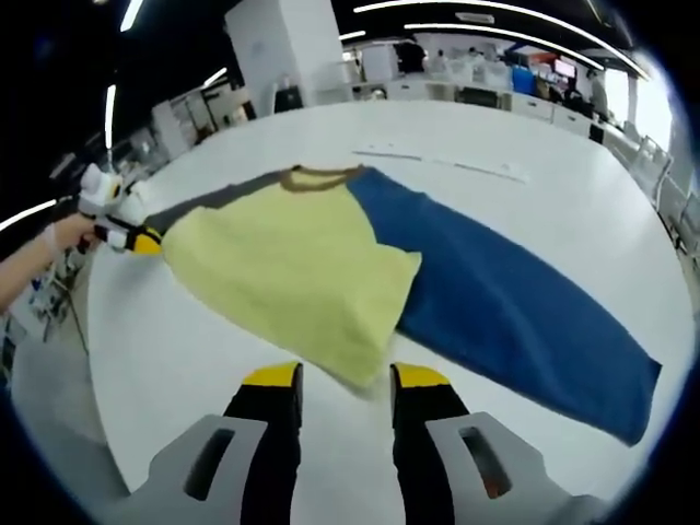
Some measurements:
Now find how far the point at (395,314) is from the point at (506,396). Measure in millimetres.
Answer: Close to 93 mm.
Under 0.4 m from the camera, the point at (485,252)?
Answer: yes
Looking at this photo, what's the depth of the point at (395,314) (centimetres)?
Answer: Estimated at 14 cm.
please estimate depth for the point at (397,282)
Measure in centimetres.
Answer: Estimated at 16 cm.
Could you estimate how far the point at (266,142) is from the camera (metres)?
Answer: Looks like 0.60 m.
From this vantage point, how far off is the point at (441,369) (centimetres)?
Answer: Estimated at 12 cm.
